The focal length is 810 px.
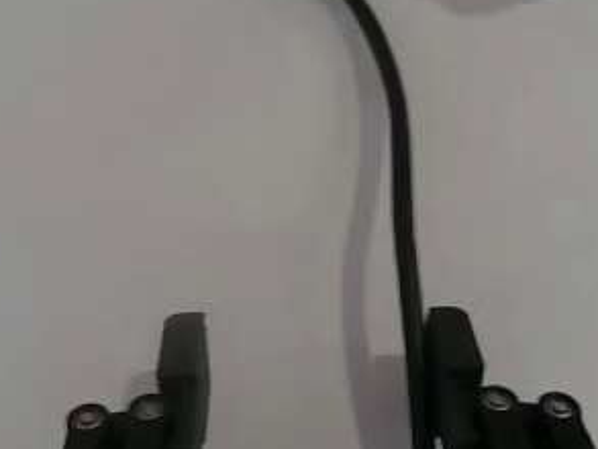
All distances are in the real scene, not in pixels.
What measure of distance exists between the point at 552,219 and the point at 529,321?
31 millimetres

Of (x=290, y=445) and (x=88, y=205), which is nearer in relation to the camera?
(x=290, y=445)

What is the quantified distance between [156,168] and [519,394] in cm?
12.3

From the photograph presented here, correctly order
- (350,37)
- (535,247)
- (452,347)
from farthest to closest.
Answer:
(350,37), (535,247), (452,347)

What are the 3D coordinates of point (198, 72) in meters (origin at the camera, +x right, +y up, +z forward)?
(-0.031, 0.047, 0.257)

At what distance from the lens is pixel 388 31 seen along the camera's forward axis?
0.253m

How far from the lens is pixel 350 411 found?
19.4 centimetres

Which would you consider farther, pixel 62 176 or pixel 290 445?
pixel 62 176

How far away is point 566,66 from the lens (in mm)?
237

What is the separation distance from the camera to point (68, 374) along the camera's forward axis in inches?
8.35

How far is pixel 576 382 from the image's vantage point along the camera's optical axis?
186 millimetres

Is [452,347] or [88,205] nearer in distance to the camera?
[452,347]

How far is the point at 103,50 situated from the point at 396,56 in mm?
95

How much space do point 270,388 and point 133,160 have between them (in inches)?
3.38

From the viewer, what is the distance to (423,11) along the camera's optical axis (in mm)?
255

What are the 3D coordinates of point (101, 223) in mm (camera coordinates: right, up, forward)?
(-57, 0, 234)

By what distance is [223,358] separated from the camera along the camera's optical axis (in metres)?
0.206

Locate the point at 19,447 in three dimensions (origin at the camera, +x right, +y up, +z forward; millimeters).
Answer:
(-73, -58, 205)

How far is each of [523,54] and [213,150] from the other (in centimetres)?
9.5

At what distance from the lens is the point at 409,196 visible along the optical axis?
0.217m

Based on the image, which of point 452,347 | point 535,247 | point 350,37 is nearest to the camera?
point 452,347

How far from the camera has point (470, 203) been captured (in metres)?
0.218

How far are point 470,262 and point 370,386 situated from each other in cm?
4.2
